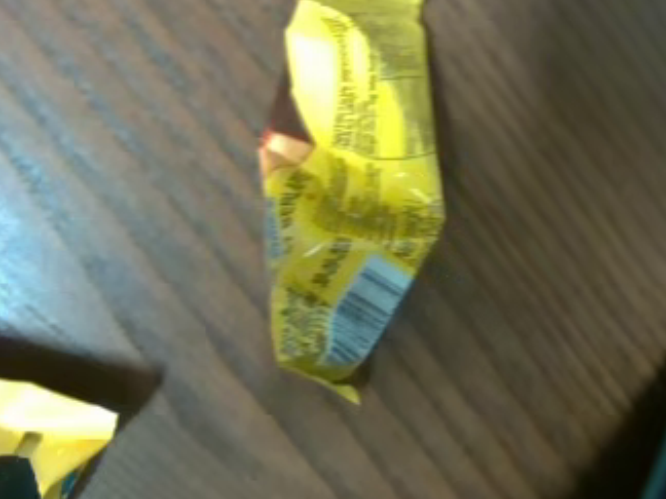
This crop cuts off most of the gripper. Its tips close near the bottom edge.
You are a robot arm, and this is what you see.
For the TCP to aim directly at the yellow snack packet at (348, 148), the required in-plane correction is 0.2 cm to the right and 2.6 cm up.
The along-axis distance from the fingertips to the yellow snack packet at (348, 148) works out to 8.4 cm.
